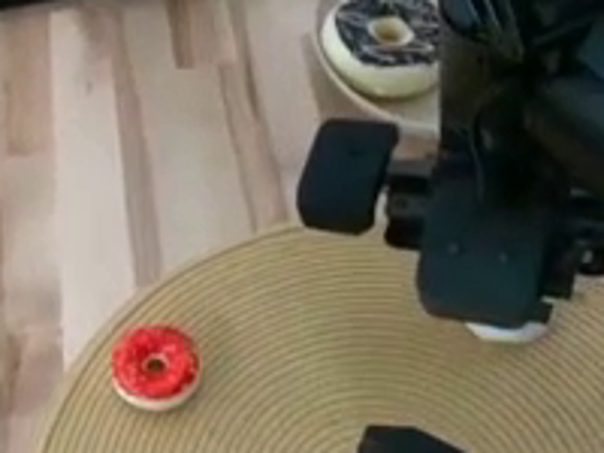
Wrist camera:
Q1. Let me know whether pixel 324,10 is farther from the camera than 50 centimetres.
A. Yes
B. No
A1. A.

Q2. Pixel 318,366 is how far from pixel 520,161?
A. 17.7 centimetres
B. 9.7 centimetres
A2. A.

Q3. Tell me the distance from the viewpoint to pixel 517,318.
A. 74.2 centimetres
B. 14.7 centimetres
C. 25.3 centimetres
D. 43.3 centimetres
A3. D.

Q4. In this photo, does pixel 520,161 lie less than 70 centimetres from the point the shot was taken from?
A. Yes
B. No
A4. A.

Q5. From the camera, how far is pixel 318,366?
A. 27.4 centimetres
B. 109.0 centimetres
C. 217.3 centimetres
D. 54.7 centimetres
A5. D.

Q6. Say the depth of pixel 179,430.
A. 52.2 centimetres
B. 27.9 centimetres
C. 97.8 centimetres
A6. A.

